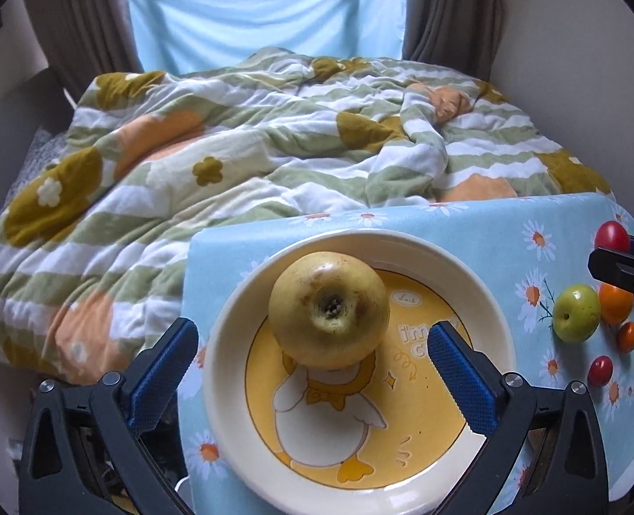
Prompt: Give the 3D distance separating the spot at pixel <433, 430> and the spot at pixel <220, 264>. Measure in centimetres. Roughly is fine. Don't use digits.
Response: Twenty-one centimetres.

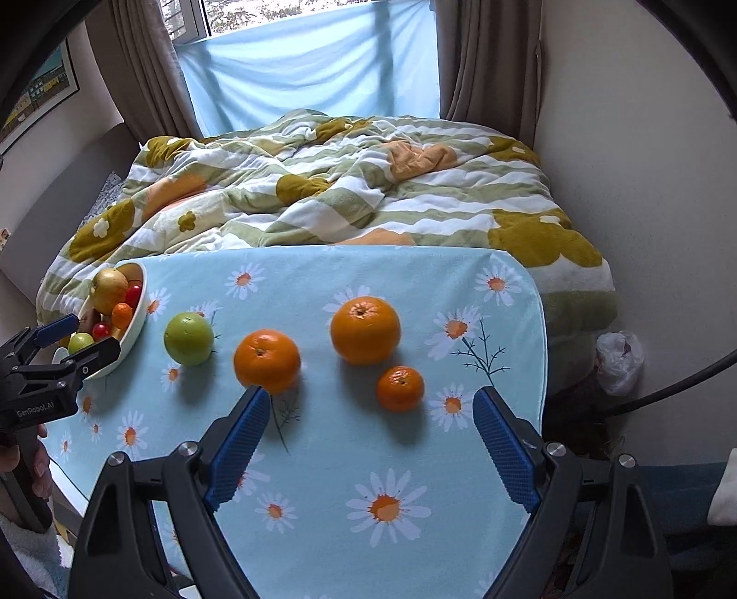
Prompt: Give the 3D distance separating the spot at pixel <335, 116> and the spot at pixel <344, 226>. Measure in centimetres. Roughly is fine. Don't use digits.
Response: One hundred two centimetres.

